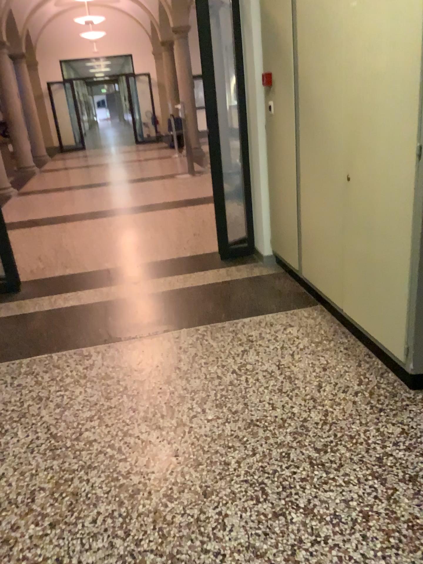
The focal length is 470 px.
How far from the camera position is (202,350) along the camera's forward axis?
282 cm

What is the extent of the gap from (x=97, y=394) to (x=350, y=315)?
1503 mm

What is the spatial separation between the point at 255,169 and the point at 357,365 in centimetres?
204

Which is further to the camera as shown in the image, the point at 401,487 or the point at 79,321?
the point at 79,321

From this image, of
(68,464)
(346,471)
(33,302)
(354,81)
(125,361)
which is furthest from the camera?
(33,302)

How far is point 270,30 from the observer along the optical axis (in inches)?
129

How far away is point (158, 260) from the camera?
4.38m

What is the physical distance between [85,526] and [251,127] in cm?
307

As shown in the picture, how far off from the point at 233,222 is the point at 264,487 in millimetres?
2922

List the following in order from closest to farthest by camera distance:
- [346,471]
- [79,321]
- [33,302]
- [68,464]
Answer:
1. [346,471]
2. [68,464]
3. [79,321]
4. [33,302]

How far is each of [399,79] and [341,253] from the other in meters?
1.06

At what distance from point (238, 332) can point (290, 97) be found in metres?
1.58

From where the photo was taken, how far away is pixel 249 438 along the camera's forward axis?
2080 millimetres

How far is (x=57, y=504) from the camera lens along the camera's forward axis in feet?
6.06

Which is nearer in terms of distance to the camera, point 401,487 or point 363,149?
point 401,487

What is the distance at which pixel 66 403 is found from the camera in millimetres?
2457

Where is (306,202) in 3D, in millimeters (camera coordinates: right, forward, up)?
(640, 3152, 489)

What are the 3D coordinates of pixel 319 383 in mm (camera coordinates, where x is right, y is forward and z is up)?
(554, 2395, -547)

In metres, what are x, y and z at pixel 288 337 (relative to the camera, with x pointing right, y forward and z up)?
(0.47, 2.85, -0.37)

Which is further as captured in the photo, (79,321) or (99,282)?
(99,282)

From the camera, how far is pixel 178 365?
2695 mm

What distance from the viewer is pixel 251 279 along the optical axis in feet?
12.3

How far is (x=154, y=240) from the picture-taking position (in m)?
4.91
